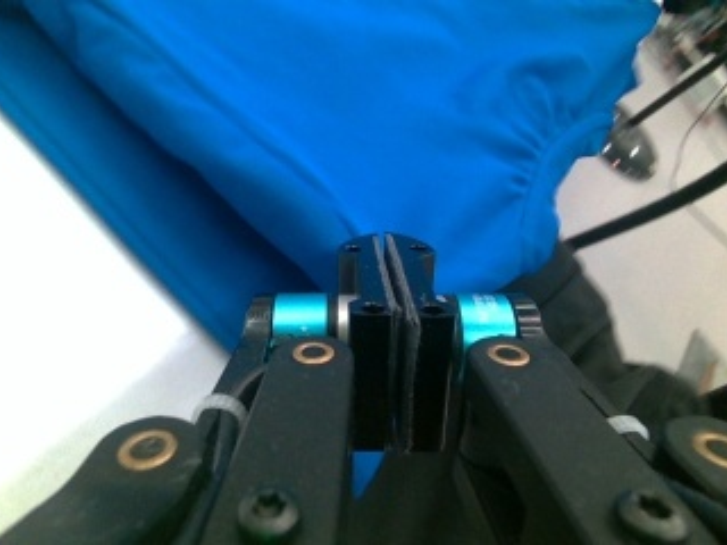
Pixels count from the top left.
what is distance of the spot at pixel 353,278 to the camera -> 9.9 cm from the camera.
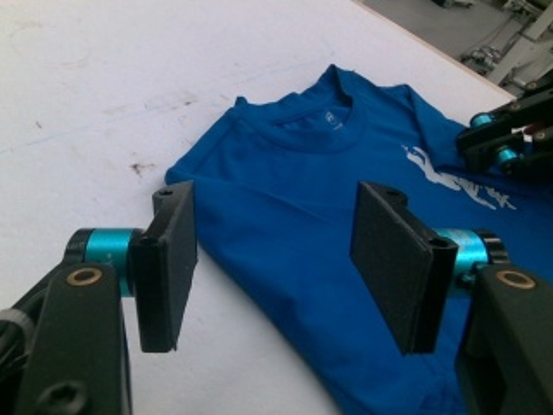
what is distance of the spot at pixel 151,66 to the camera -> 26.7 cm from the camera.
